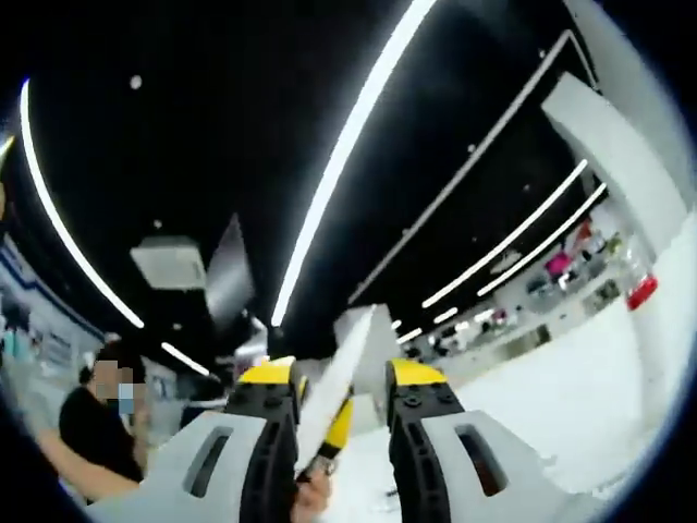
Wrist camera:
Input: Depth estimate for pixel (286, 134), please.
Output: 6.0 ft
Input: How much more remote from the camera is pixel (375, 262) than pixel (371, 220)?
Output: 2.7 ft
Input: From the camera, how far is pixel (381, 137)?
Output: 6.6 ft
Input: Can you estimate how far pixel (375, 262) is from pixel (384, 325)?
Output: 4.6 ft
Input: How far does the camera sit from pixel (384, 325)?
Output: 14.4 ft
